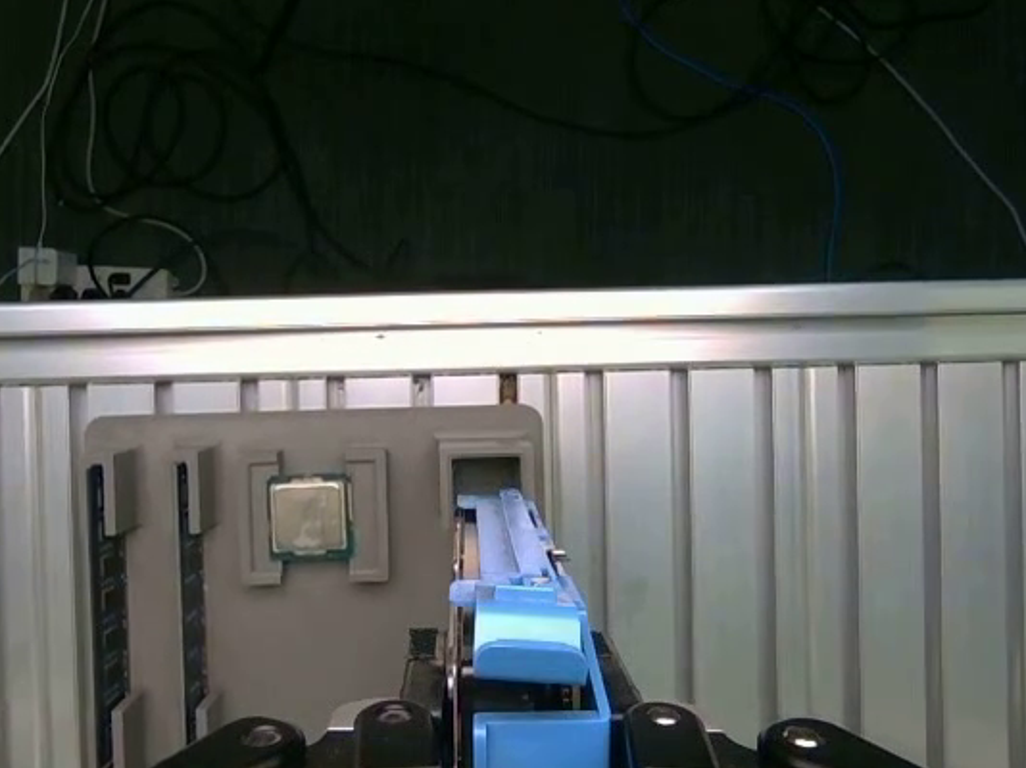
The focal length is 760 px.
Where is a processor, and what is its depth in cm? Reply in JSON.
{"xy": [314, 517], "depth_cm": 33.2}
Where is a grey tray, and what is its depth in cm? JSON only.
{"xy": [196, 440], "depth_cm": 34.1}
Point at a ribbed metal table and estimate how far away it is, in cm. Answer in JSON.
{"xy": [775, 532], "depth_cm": 35.8}
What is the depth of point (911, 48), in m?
1.210
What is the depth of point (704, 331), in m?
0.357
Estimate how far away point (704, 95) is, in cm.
120.8
